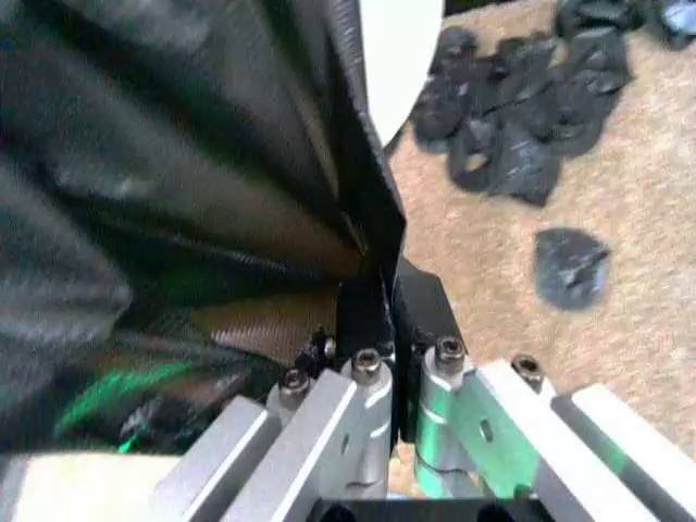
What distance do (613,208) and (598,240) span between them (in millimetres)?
29

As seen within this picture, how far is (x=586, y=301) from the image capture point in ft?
1.066

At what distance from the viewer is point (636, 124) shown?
344 millimetres

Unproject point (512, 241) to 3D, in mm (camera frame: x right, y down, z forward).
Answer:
(177, -17, 364)

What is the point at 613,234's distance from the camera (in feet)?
1.082

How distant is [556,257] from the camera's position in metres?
0.344

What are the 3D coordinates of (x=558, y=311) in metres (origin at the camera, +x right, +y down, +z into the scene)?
(0.206, 0.034, 0.332)

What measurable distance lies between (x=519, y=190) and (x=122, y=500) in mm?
574

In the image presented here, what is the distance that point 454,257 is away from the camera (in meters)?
0.385

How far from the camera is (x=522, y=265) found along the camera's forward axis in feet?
1.163

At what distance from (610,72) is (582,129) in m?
0.055

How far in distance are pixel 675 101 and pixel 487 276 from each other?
0.216 metres

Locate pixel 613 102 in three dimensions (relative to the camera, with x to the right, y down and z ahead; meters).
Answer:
(0.279, -0.124, 0.356)

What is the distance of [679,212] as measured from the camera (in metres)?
0.315

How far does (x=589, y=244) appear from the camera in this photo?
0.336 meters

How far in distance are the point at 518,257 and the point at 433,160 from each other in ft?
0.426

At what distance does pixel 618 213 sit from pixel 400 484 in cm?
28.4

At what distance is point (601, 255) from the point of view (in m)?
0.329
